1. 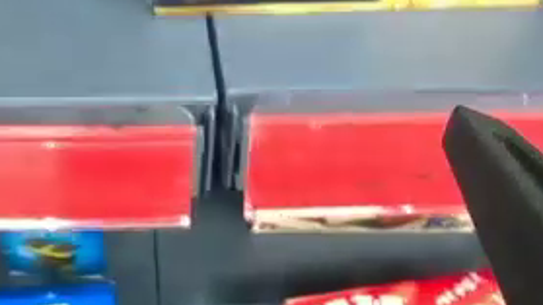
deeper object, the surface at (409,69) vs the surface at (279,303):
surface at (279,303)
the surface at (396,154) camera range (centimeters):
24.0
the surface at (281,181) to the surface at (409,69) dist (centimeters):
6.3
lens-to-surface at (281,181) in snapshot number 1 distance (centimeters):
23.6
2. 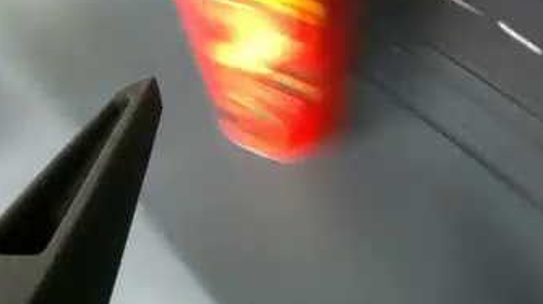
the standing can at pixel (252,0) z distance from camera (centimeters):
23.1
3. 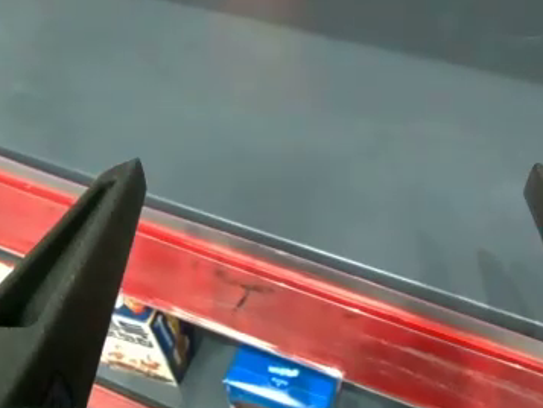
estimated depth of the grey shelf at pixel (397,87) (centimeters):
22.4
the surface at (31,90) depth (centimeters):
22.8
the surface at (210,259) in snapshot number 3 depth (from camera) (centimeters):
17.9
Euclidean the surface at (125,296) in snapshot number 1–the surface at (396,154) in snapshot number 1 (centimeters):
42.6
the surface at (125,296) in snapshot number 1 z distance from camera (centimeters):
59.9
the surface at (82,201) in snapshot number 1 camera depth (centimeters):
22.3
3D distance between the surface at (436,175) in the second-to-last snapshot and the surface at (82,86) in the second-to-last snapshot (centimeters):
23.7
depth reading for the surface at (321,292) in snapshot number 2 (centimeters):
27.2
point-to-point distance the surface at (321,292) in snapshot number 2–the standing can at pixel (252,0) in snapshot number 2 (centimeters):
14.8
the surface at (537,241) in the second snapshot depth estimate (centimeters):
26.8
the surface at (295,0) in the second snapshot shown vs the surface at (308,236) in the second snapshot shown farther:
surface at (308,236) in the second snapshot shown
